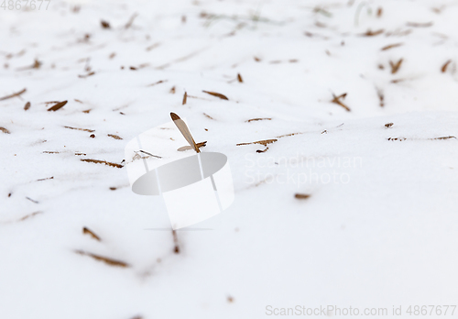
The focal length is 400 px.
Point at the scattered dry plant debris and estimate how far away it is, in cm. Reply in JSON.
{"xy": [103, 259], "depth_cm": 22.7}
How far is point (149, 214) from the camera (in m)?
0.251
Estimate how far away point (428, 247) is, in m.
0.220
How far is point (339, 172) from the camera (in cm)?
26.8
